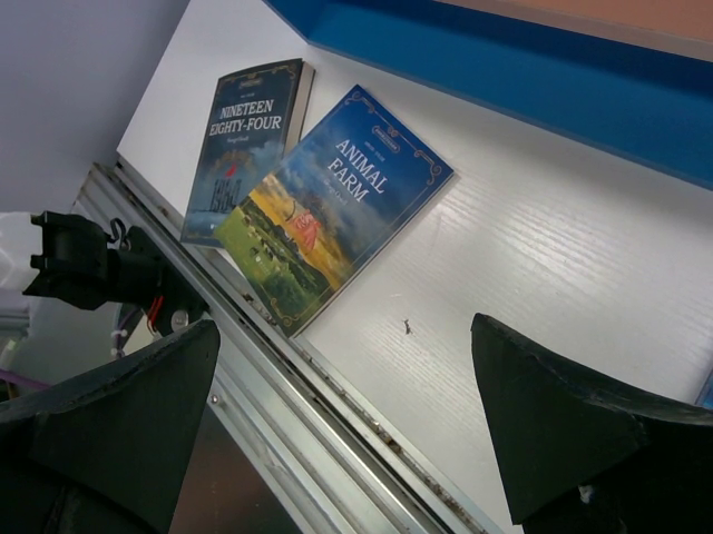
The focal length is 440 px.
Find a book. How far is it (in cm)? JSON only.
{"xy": [320, 216], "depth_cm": 40.8}
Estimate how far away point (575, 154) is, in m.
0.31
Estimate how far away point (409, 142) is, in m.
0.38
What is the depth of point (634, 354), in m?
0.27
